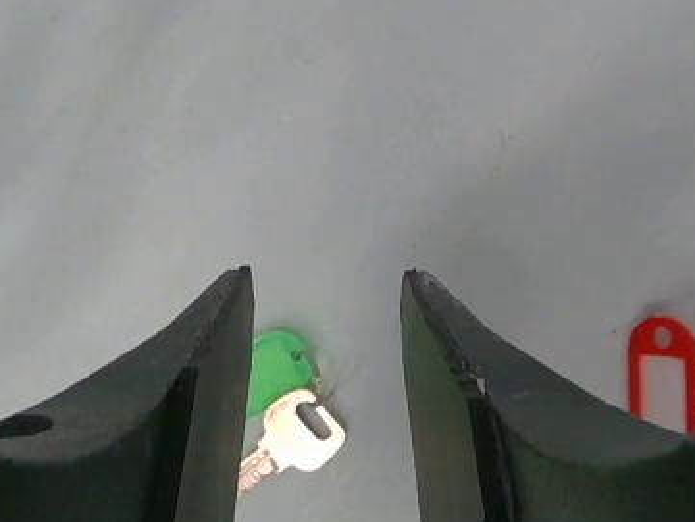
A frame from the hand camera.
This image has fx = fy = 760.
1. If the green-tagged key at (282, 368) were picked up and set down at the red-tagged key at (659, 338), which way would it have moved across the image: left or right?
right
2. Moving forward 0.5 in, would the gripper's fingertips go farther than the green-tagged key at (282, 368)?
No
